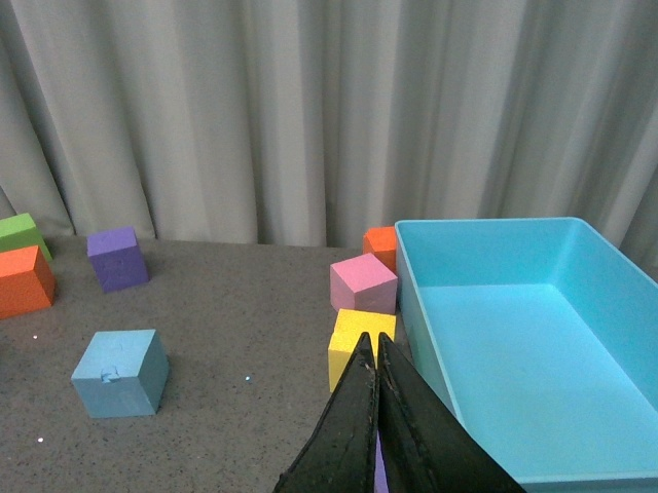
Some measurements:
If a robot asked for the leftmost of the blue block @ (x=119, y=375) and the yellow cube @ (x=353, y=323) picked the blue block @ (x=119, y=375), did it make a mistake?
no
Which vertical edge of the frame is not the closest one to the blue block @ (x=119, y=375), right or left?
right
